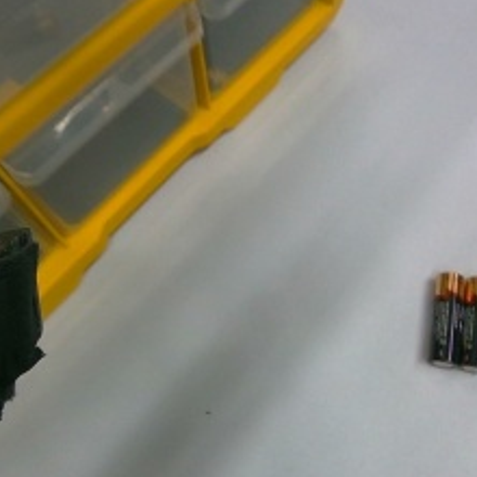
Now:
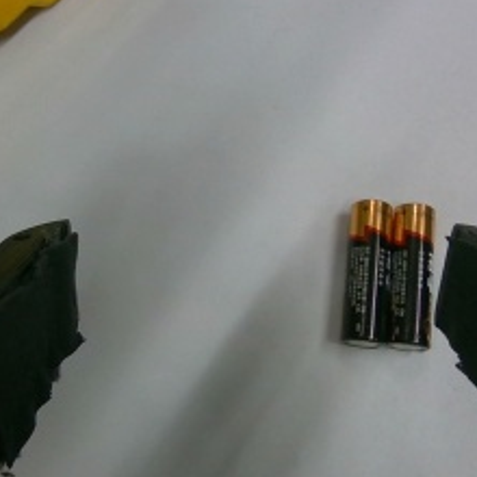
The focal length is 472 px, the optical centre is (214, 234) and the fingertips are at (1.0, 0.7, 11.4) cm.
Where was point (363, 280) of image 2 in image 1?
[444, 323]
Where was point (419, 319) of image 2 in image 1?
out of view
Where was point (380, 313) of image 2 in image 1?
[455, 345]
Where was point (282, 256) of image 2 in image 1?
[389, 305]
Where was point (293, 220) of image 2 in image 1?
[396, 281]
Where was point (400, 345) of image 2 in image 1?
[468, 368]
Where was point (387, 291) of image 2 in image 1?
[460, 332]
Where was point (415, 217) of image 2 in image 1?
out of view
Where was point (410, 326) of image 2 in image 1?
[476, 355]
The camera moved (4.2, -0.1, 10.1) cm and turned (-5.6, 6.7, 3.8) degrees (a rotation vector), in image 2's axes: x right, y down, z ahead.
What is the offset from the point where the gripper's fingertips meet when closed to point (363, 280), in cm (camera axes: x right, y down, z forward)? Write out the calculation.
Same point in image 1: (444, 323)
Lens distortion: small
Without the rotation = (444, 323) rotated by (5.6, -6.7, -3.8) degrees = (380, 260)
Shift in y = 260 − 280 = -20 px
Pixels from centre = 260 − 234 = 26 px
Depth = (focal length × move down − pixels from centre × move ahead) ÷ shift = (472 × (-0.1) − 26 × 10.1) ÷ (-20) = (-47.2 − 262.6) ÷ (-20) = -309.8 ÷ (-20) = 15.5 cm
Right of the camera = (x − centre x) × depth ÷ focal length = (363 − 214) × 15.5 ÷ 472 = 4.9 cm
Down from the camera = (y − centre y) × depth ÷ focal length = (280 − 234) × 15.5 ÷ 472 = 1.5 cm
Offset = (right, down, depth) − fingertips = (4.9, 1.5, 15.5) − (1.0, 0.7, 11.4) = (3.9, 0.8, 4.1) cm
Between the fingers? no
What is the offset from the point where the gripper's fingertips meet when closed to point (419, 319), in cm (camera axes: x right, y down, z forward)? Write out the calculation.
Same point in image 1: out of view, so can't triangulate
Depth ≈ 15.0 cm
Right of the camera = (x − centre x) × depth ÷ focal length = (419 − 214) × 15.0 ÷ 472 = 6.5 cm
Down from the camera = (y − centre y) × depth ÷ focal length = (319 − 234) × 15.0 ÷ 472 = 2.7 cm
Offset = (right, down, depth) − fingertips = (6.5, 2.7, 15.0) − (1.0, 0.7, 11.4) = (5.5, 2.0, 3.6) cm
Between the fingers? no
